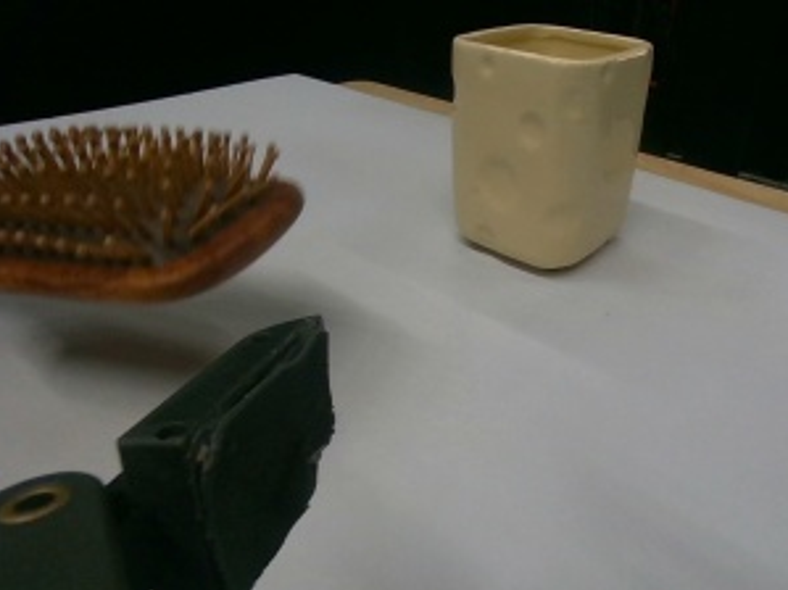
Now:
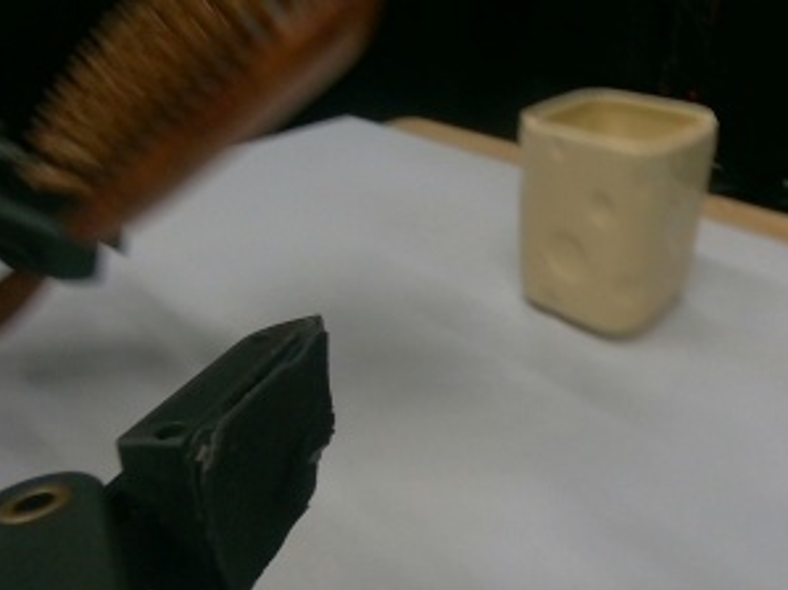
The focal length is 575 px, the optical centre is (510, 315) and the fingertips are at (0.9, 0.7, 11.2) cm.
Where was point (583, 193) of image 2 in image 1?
[513, 113]
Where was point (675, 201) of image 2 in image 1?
[608, 124]
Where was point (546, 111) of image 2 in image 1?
[478, 34]
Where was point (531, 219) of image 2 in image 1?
[462, 147]
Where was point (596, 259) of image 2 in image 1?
[528, 184]
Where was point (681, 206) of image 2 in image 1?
[614, 132]
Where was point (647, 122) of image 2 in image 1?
[582, 49]
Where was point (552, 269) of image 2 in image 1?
[485, 202]
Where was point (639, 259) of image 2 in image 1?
[571, 186]
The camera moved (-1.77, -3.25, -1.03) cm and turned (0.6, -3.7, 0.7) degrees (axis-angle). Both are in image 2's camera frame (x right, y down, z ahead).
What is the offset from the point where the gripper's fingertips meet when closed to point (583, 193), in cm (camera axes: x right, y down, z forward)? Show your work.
In image 1: (513, 113)
Lens distortion: small
With the camera's turn undone = (513, 113) rotated by (-0.6, 3.7, -0.7) degrees = (548, 119)
Shift in y = 119 - 193 = -74 px
Pixels from centre = 119 - 315 = -196 px
Depth = (focal length · move down - pixels from centre · move ahead) / shift = (575 · (-3.25) - (-196) · (-1.03)) / (-74) = (-1868.75 - 201.88) / (-74) = -2070.63 / (-74) = 28.0 cm
Right of the camera = (x - centre x) · depth / focal length = (583 - 510) · 28.0 / 575 = 3.6 cm
Down from the camera = (y - centre y) · depth / focal length = (193 - 315) · 28.0 / 575 = -5.9 cm
From the fingertips = (right, down, depth) - fingertips = (3.6, -5.9, 28.0) - (0.9, 0.7, 11.2) = (2.7, -6.6, 16.8) cm
Between the fingers? no
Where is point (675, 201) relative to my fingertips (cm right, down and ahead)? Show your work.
In image 1: (608, 124)
Lens distortion: small
With the camera's turn undone = (608, 124) rotated by (-0.6, 3.7, -0.7) degrees = (644, 127)
Shift in y = 127 - 201 = -74 px
Pixels from centre = 127 - 315 = -188 px
Depth = (focal length · move down - pixels from centre · move ahead) / shift = (575 · (-3.25) - (-188) · (-1.03)) / (-74) = (-1868.75 - 193.64) / (-74) = -2062.39 / (-74) = 27.9 cm
Right of the camera = (x - centre x) · depth / focal length = (675 - 510) · 27.9 / 575 = 8.0 cm
Down from the camera = (y - centre y) · depth / focal length = (201 - 315) · 27.9 / 575 = -5.5 cm
From the fingertips = (right, down, depth) - fingertips = (8.0, -5.5, 27.9) - (0.9, 0.7, 11.2) = (7.1, -6.2, 16.7) cm
Between the fingers? no
